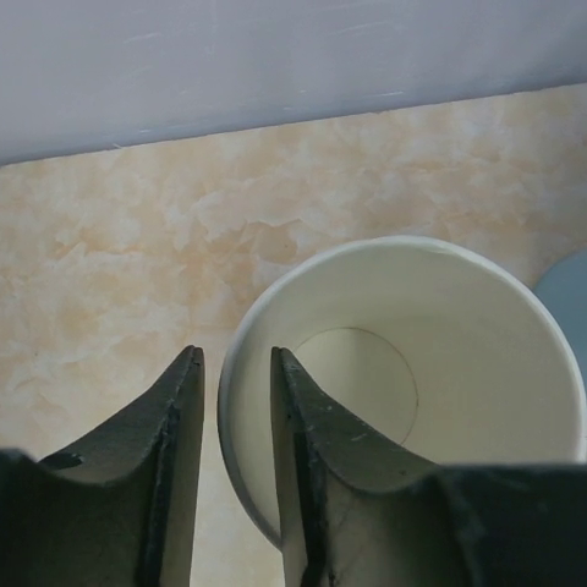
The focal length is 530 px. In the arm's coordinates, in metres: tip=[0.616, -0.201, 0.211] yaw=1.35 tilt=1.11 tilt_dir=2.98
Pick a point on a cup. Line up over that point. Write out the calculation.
Cup: pixel (420, 333)
Going straight down, the gripper lands at: (236, 362)
Offset right in the picture ~ 0.059 m
Offset up in the picture ~ 0.013 m
Picture right, in the arm's axes = (cos(yaw), sin(yaw)) = (cos(1.35), sin(1.35)) = (0.219, 0.976)
Picture up, in the arm's axes = (-sin(yaw), cos(yaw)) = (-0.976, 0.219)
Move = offset right * picture right + offset up * picture up = 0.059 * (0.219, 0.976) + 0.013 * (-0.976, 0.219) = (0.000, 0.060) m
Goal = tip + move = (0.616, -0.201) + (0.000, 0.060) = (0.616, -0.141) m
Length of the move = sqrt(0.000**2 + 0.060**2) = 0.060 m
Already lined up (within 0.02 m)? 0.060 >= 0.02, so no
